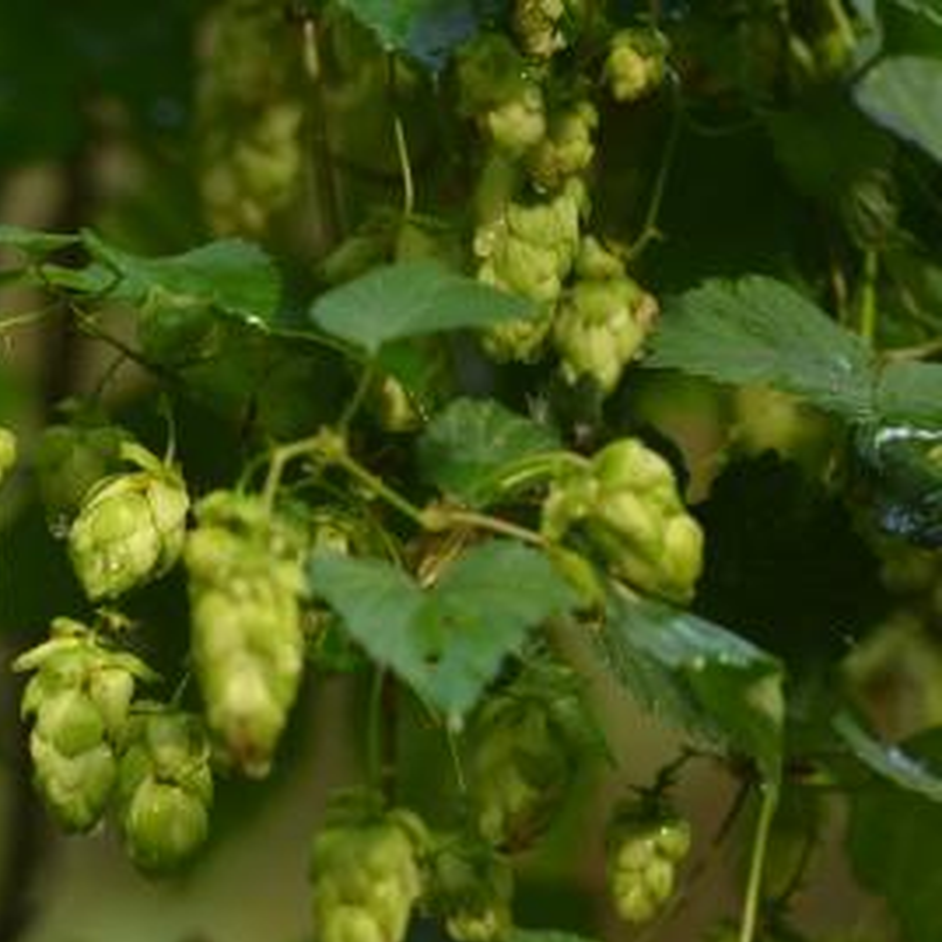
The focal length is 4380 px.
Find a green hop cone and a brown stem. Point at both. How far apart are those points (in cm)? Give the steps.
Green hop cone: pixel (246, 621), depth: about 58.6 cm
Brown stem: pixel (19, 789), depth: about 105.4 cm
Offset across the image: about 6.2 cm
Depth offset = 105.4 - 58.6 = 46.8 cm
Total distance = sqrt(offset across the image^2 + depth offset^2) = sqrt(6.2^2 + 46.8^2) = 47.2 cm
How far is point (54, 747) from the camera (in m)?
0.631
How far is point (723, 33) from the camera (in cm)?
70.9
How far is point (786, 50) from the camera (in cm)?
71.2
